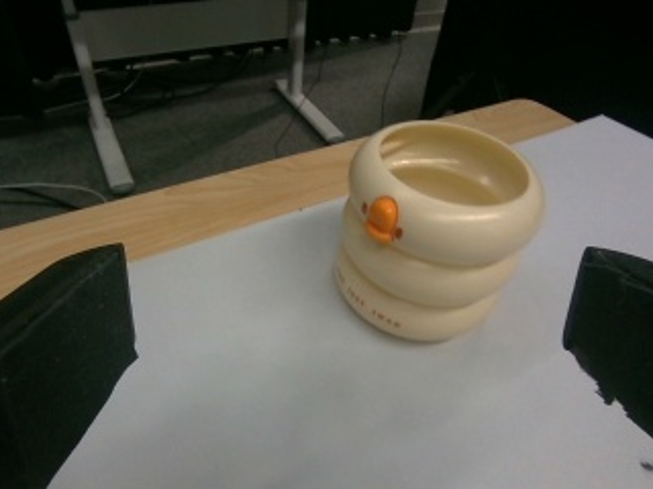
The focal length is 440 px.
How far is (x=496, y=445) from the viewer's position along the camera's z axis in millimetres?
229

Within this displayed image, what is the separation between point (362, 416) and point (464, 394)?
0.060 m

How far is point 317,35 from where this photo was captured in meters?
2.202

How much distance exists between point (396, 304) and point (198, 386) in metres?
0.116

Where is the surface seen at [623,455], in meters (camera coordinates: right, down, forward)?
(0.152, 0.108, 0.232)

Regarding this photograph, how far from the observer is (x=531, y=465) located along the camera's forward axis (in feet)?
0.731

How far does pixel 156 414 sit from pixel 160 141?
1.508 meters

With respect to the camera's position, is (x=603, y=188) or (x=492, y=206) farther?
(x=603, y=188)

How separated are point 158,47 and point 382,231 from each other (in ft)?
5.223

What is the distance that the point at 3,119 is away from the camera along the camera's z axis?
1.568 metres

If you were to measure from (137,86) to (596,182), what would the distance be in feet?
6.133

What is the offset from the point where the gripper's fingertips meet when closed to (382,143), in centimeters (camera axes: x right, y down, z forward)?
(2.7, -6.4, 13.7)

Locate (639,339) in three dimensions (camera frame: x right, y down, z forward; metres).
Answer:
(0.051, 0.015, 0.074)

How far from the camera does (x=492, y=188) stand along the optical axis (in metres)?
0.259

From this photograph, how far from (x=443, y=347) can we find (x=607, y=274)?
0.199m

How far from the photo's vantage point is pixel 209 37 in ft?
5.222

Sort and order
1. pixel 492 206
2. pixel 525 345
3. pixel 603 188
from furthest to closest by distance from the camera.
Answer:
pixel 603 188 > pixel 525 345 > pixel 492 206

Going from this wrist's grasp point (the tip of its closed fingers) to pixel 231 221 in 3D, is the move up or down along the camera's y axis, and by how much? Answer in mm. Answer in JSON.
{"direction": "up", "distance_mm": 27}

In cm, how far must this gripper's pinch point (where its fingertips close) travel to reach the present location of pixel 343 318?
16.8

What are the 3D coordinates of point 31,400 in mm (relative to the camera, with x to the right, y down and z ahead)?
(-41, 22, 60)

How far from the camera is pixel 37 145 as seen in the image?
4.848ft

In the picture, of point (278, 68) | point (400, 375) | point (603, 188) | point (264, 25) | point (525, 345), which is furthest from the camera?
point (278, 68)

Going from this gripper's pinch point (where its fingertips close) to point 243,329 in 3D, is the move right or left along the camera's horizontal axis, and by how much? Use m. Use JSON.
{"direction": "left", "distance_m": 0.054}

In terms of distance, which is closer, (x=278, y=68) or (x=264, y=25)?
(x=264, y=25)

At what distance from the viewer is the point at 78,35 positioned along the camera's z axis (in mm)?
1292

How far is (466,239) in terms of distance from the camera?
208mm

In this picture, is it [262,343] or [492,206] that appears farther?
[262,343]
